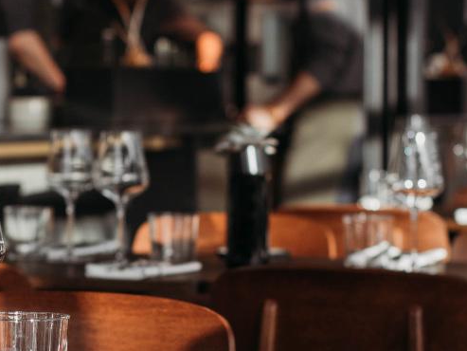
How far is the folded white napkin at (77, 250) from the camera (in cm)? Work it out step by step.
Opposite edges: (44, 255), (116, 247)
Physical size ≈ 16.6 cm
Apparent size = √((116 - 44)² + (255 - 247)²) = 72 px
Focal length ≈ 1700 px
Depth = focal length · physical size / apparent size = 1700 · 16.6 / 72 = 391.9 cm
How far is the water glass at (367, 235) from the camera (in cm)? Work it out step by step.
Opposite edges: (365, 211), (365, 264)
Physical size ≈ 11.6 cm
Apparent size = 264 - 211 = 53 px
Depth = focal length · physical size / apparent size = 1700 · 11.6 / 53 = 372.1 cm
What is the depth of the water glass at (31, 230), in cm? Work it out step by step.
Opposite edges: (26, 205), (26, 255)
Physical size ≈ 11.5 cm
Apparent size = 255 - 205 = 50 px
Depth = focal length · physical size / apparent size = 1700 · 11.5 / 50 = 391.0 cm
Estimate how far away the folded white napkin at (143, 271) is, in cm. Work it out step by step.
Opposite edges: (85, 270), (200, 270)
Physical size ≈ 23.2 cm
Apparent size = 200 - 85 = 115 px
Depth = focal length · physical size / apparent size = 1700 · 23.2 / 115 = 343.0 cm
